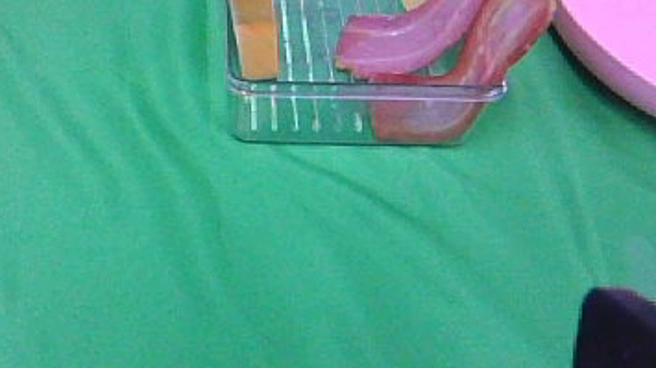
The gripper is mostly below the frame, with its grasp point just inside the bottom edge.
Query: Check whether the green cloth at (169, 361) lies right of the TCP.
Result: No
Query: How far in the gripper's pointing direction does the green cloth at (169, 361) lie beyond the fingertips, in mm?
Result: 221
